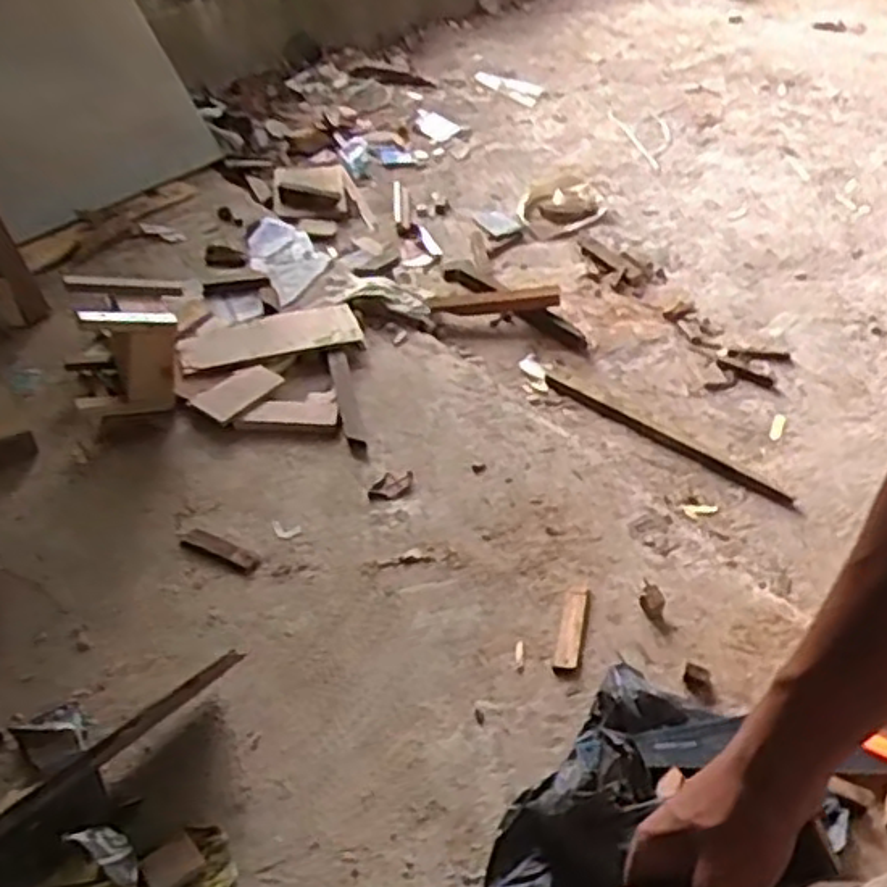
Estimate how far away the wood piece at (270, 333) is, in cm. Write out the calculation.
Opposite edges: (178, 355), (358, 320)
Real span ≈ 29.9 cm
Apparent span = sqrt((358 - 178)^2 + (355 - 320)^2) = 183 px
Focal length ≈ 910 px
Distance = focal length * real span / apparent span = 910 * 29.9 / 183 = 148.7 cm
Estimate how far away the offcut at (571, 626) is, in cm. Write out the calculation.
Opposite edges: (580, 587), (563, 675)
Real span ≈ 11.1 cm
Apparent span = sqrt((580 - 563)^2 + (675 - 587)^2) = 90 px
Distance = focal length * real span / apparent span = 910 * 11.1 / 90 = 112.2 cm
